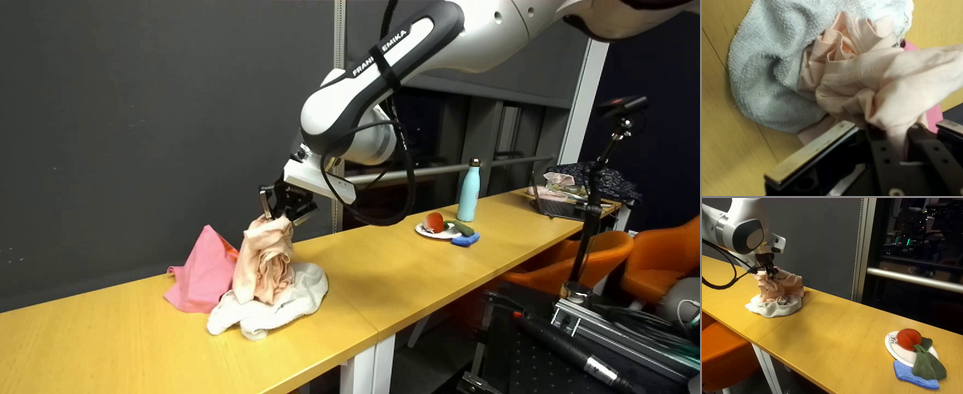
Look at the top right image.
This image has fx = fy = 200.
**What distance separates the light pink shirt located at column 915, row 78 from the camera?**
12.0 cm

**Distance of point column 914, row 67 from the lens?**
12.9 cm

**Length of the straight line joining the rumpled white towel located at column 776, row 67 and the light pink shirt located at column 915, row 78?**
18.3 cm

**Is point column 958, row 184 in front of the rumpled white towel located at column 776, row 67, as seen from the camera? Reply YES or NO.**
YES

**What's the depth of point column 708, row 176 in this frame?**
33.7 cm

